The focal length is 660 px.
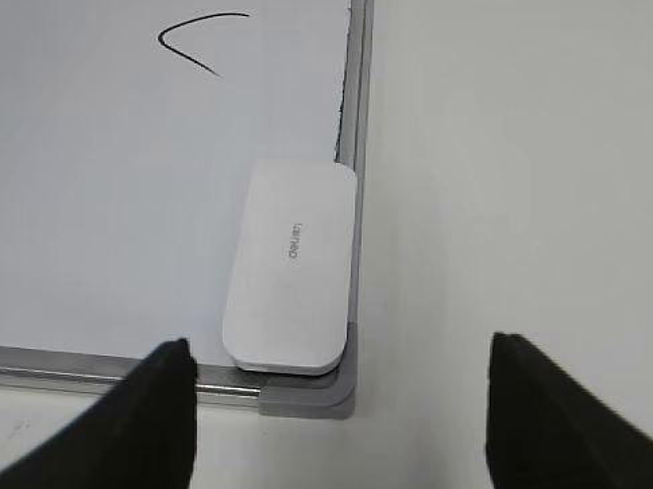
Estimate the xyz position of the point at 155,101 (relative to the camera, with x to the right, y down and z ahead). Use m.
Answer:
(-0.113, -0.095, 0.443)

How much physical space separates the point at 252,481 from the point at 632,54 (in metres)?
0.425

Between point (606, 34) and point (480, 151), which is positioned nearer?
point (480, 151)

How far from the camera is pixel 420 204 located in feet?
1.359

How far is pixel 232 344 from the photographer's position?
326 millimetres

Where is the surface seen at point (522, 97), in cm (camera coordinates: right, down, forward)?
(14.2, -10.6, 47.6)

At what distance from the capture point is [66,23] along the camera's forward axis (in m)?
0.483

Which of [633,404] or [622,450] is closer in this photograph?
[622,450]

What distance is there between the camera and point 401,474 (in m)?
0.318

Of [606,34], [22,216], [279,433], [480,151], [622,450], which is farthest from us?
[606,34]

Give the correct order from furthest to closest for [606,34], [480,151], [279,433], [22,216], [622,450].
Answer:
[606,34], [480,151], [22,216], [279,433], [622,450]

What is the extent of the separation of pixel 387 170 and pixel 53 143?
20.9 cm

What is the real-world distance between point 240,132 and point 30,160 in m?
0.127

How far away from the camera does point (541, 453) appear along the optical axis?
0.309ft

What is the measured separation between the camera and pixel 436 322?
0.367 meters

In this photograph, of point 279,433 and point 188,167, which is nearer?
point 279,433

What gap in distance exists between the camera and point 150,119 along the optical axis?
1.422 feet

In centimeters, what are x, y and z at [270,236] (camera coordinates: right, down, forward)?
(-3.1, -0.5, 37.0)

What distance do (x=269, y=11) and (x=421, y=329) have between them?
280 mm

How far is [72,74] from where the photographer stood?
0.453 meters

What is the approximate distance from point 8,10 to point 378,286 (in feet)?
1.116

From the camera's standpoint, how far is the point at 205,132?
16.91 inches
